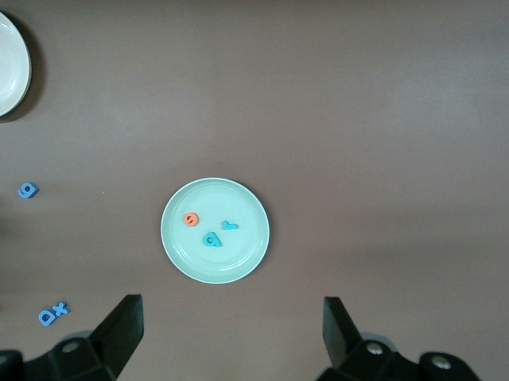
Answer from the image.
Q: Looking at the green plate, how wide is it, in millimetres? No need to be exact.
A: Best guess: 199 millimetres.
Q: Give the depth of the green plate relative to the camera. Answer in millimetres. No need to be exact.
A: 570 millimetres, roughly.
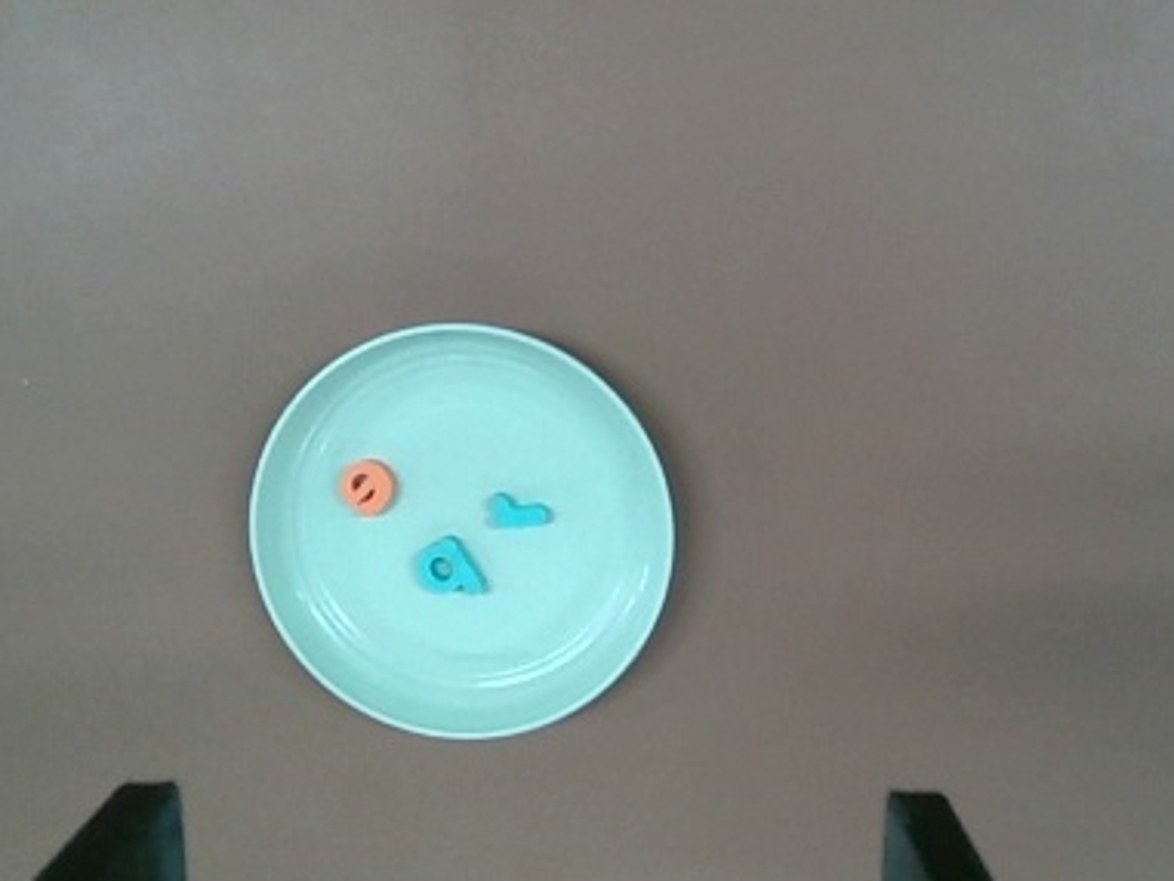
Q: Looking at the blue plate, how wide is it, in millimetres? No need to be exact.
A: Best guess: 199 millimetres.
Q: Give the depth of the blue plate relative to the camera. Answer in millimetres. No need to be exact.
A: 579 millimetres, roughly.
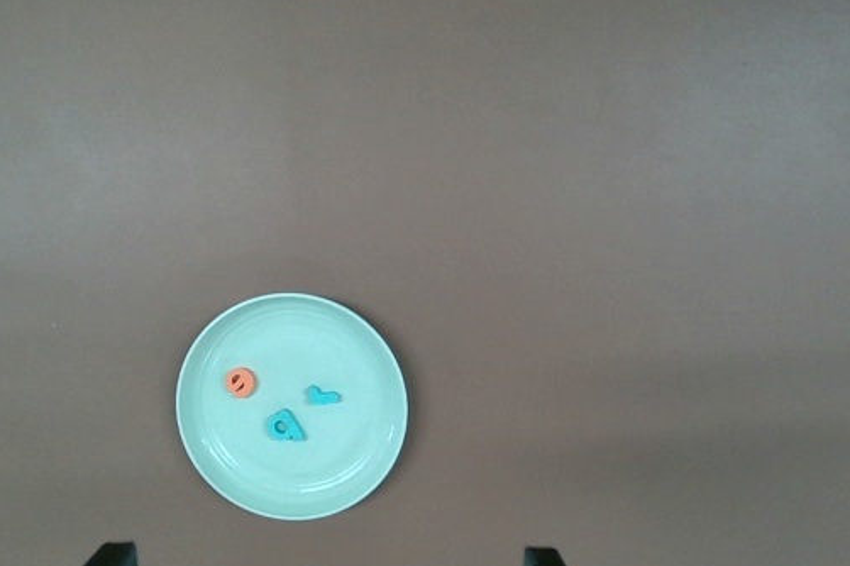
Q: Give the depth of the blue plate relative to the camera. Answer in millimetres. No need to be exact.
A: 583 millimetres, roughly.
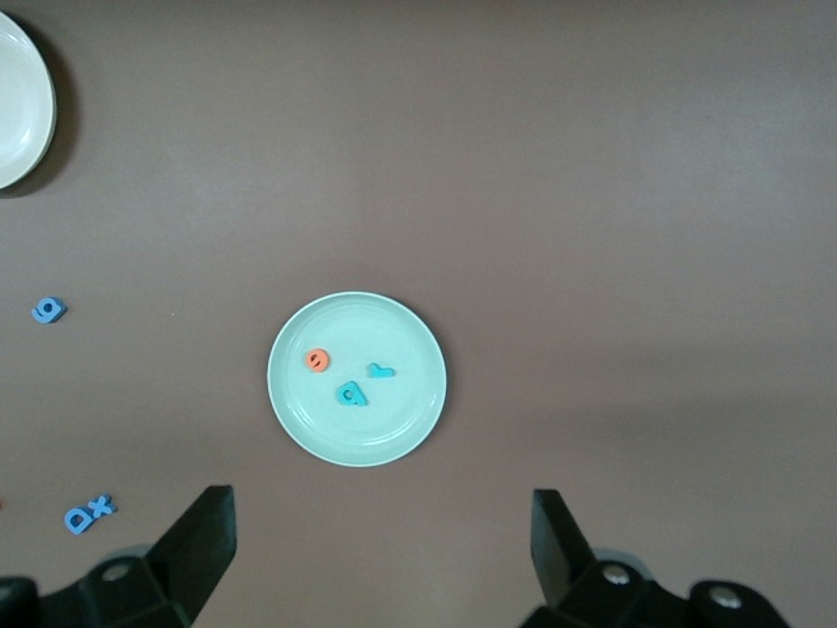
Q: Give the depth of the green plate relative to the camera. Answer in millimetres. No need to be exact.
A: 569 millimetres, roughly.
